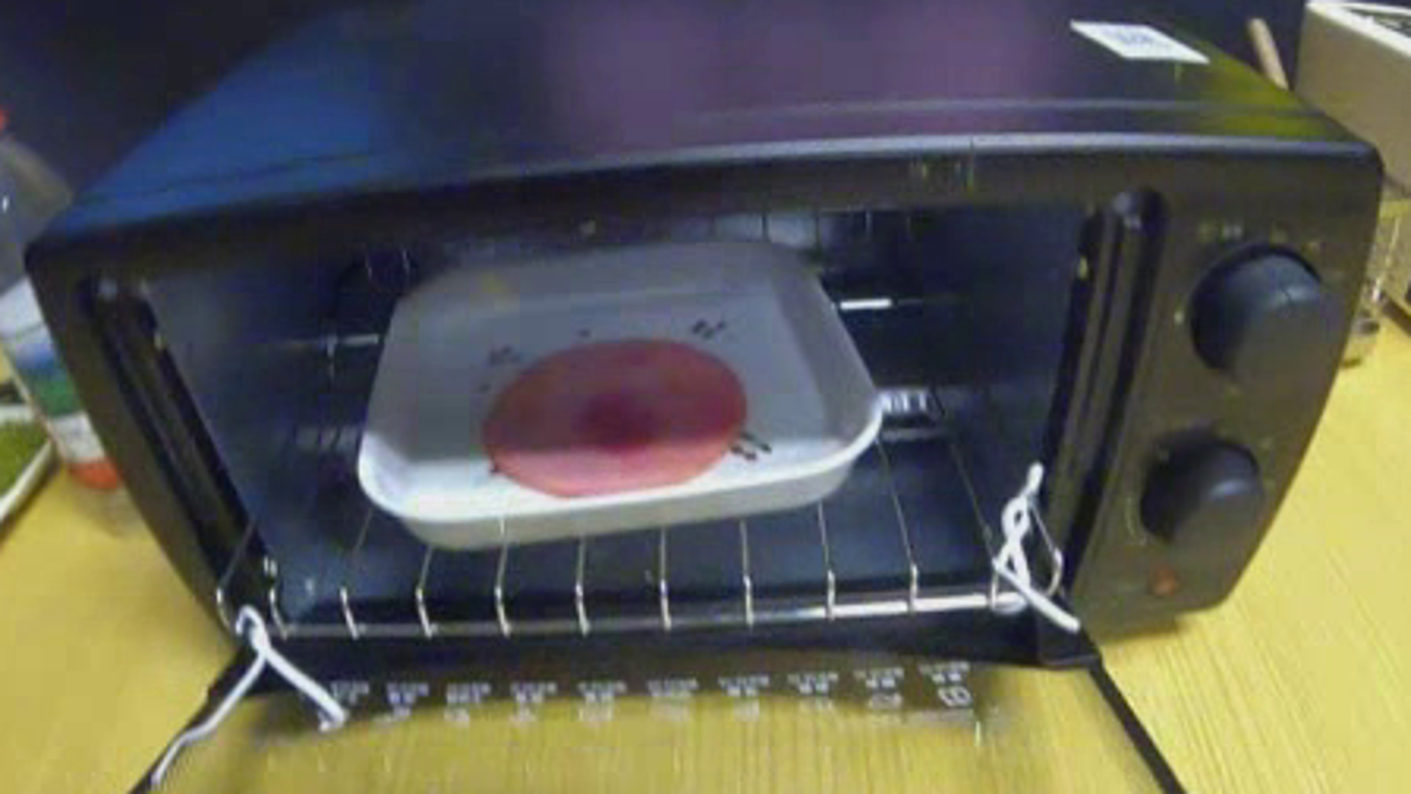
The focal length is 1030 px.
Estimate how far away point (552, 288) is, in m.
0.389
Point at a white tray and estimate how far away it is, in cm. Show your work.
Position in the image: (716, 297)
Endpoints: (367, 423), (857, 358)
Apparent size = sqrt((857 - 367)^2 + (423 - 358)^2) = 494 px
Physical size: about 16.0 cm
Distance = focal length * physical size / apparent size = 1030 * 16.0 / 494 = 33.4 cm
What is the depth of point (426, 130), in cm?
23.8
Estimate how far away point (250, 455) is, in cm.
31.0
